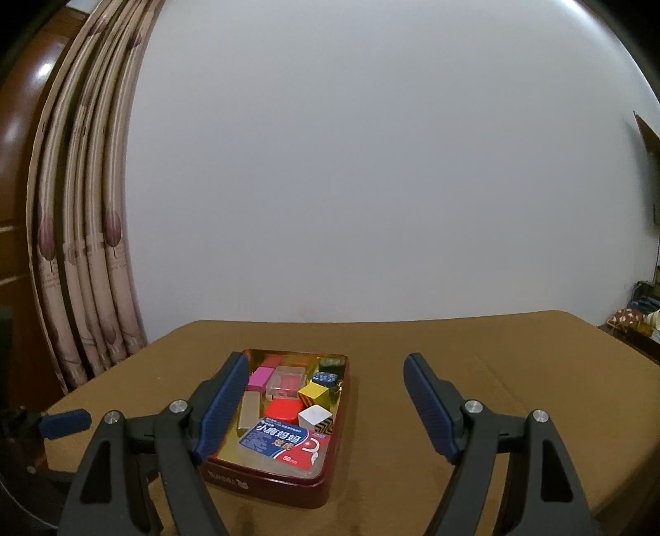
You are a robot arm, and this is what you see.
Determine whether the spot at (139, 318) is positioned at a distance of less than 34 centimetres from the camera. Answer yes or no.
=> No.
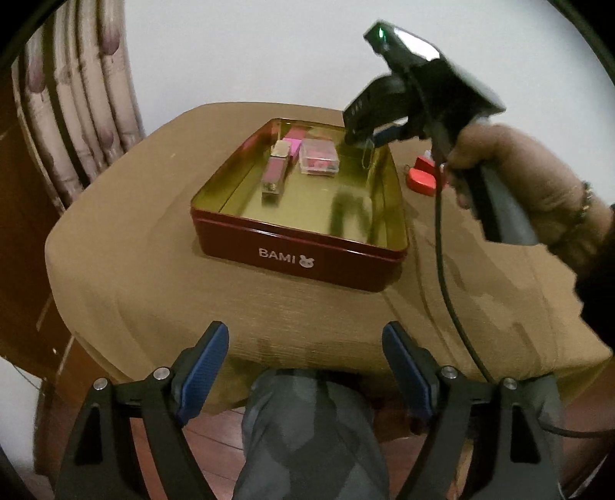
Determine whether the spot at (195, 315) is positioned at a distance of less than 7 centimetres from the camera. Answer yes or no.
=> No.
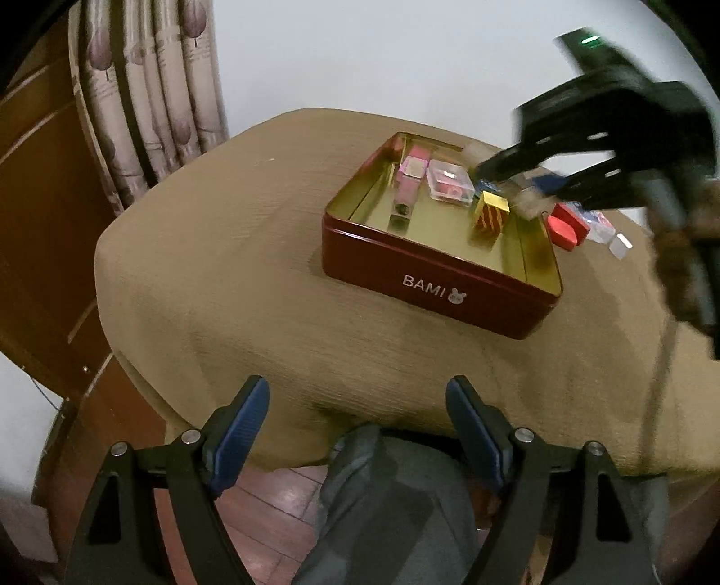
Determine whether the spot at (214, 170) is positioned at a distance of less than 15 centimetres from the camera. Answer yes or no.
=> No.
